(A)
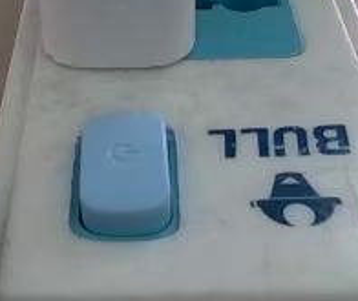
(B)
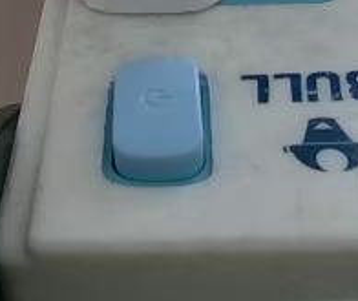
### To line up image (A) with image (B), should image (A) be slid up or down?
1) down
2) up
2

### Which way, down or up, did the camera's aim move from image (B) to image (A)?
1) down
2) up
2

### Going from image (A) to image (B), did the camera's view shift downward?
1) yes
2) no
1

